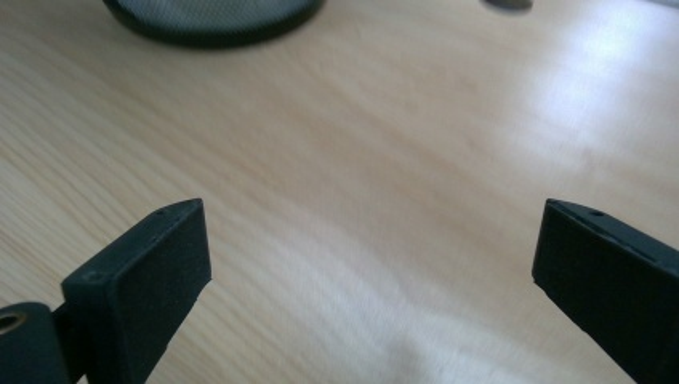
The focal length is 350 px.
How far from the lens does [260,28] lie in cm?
25.6

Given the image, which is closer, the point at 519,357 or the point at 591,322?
the point at 591,322

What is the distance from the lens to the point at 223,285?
0.554 feet

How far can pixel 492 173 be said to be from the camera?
0.211 metres

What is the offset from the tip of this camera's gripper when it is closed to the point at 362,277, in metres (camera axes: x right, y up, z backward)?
(0.003, -0.034, -0.062)

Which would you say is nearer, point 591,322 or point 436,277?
point 591,322

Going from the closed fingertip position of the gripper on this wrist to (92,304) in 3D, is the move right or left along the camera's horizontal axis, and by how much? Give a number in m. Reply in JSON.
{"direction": "left", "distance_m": 0.049}

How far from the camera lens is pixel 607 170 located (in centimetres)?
21.6

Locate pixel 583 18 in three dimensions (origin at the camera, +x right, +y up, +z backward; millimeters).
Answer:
(218, 155, -306)

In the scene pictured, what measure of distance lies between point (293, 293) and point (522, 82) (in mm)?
224

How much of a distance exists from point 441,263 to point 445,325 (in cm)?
3.1

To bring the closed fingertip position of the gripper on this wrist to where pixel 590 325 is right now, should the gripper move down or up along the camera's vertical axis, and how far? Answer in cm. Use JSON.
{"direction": "down", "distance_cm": 2.1}

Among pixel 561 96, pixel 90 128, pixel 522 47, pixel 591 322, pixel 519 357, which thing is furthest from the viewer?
pixel 522 47

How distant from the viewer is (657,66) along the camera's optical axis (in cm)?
27.4

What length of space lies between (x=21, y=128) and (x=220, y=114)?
0.393ft

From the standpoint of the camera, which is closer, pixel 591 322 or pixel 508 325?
pixel 591 322

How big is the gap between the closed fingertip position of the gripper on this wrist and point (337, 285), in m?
0.071

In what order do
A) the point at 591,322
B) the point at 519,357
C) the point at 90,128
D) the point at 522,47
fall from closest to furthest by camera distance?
the point at 591,322 → the point at 519,357 → the point at 90,128 → the point at 522,47

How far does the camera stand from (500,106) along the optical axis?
24.2 centimetres

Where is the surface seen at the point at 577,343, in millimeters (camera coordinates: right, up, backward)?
(112, -71, -162)

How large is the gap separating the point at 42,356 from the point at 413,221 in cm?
16.6

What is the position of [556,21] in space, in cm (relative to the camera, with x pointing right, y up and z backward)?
(19.1, 15.0, -30.1)

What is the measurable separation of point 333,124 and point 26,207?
178 mm

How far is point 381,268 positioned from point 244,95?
0.148 m

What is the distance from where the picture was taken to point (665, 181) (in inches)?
8.42

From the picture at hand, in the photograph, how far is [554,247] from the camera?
8.6 centimetres

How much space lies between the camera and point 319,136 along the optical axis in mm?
220
